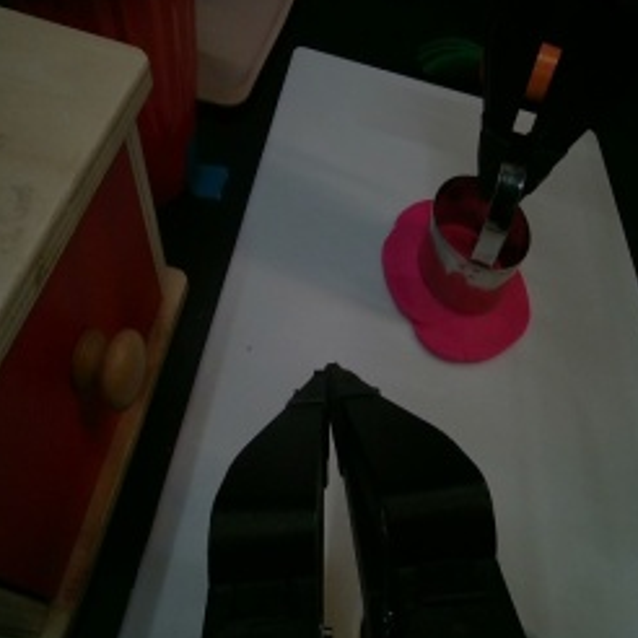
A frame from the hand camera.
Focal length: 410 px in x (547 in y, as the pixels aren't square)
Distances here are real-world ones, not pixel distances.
Pixel (169, 333) from pixel (483, 247), distance?
=> Around 16.5 centimeters, point to point.
Is pixel (309, 613) farther from the camera than pixel (58, 276)?
=> No
does pixel (185, 470) sit closer to the lens than pixel (32, 312) does
=> No
